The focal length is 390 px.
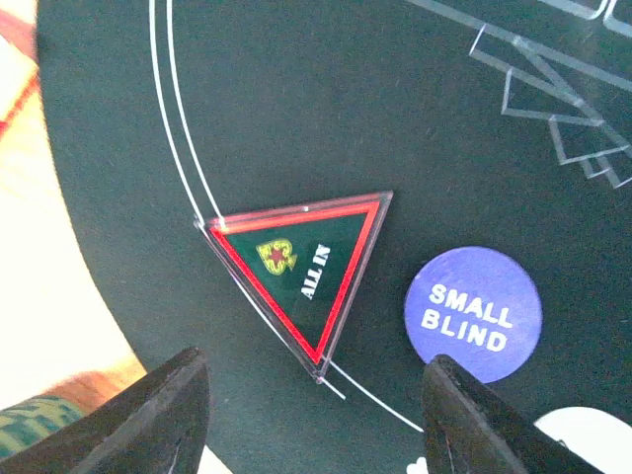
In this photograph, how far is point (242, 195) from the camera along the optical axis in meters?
0.14

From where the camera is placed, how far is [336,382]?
0.14 meters

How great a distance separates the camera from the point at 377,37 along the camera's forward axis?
147 mm

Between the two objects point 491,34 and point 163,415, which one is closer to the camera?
point 163,415

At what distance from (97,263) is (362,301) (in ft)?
0.32

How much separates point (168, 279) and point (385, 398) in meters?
0.09

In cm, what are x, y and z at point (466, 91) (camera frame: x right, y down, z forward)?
(5.6, -5.4, 14.4)

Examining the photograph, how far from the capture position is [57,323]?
141 millimetres

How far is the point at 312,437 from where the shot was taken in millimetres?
134

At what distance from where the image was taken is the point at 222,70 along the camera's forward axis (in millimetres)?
147

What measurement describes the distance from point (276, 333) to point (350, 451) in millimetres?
48

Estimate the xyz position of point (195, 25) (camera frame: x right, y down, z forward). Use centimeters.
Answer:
(-4.7, -8.2, 14.9)

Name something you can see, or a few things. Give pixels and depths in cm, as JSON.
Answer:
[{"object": "mat", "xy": [296, 89], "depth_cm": 14.6}, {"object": "white disc", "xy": [592, 434], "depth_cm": 13.2}]

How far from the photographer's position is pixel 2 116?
0.477ft

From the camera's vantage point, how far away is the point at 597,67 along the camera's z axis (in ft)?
0.47

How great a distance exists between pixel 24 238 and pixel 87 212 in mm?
27

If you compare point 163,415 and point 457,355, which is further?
point 457,355
